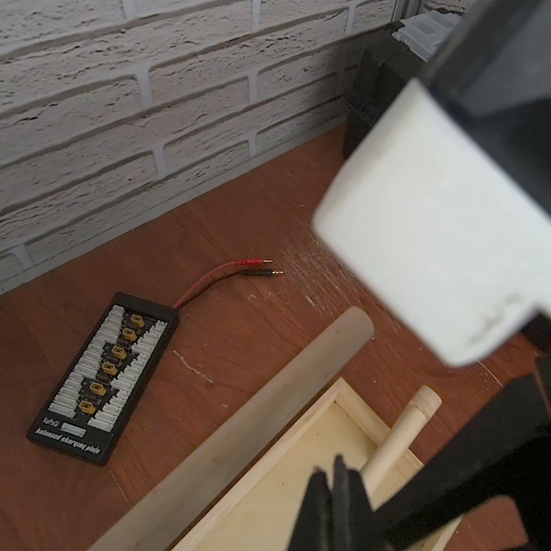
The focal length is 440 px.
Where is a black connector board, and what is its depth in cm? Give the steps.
Location: (86, 410)
Endpoints: (74, 360), (140, 394)
Size in pixels = √((140 − 74)² + (394 − 360)²) = 74 px
Real size ≈ 7.1 cm
Distance from the camera = focal length × real size / size in pixels = 440 × 7.1 / 74 = 42.2 cm
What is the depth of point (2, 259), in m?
0.47
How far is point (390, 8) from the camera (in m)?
0.68
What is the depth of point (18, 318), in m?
0.44
